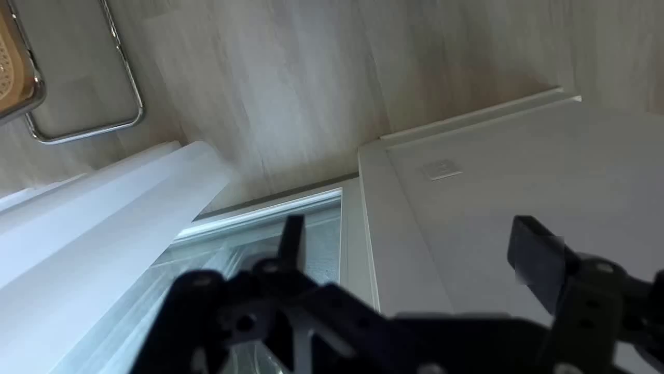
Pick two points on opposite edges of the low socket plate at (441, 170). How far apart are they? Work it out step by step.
Actual span ≈ 7.7 cm
Edges: (423, 174), (456, 165)
Span in pixels = √((456 - 423)² + (174 - 165)²) = 34 px
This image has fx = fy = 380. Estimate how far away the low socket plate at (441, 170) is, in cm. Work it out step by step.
Depth = focal length · actual span / span in pixels = 380 · 7.7 / 34 = 86.1 cm
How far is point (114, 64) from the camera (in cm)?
122.7
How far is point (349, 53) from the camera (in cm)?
119.6
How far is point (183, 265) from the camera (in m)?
1.390
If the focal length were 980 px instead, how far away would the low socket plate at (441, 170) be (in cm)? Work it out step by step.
Depth = focal length · actual span / span in pixels = 980 · 7.7 / 34 = 221.9 cm
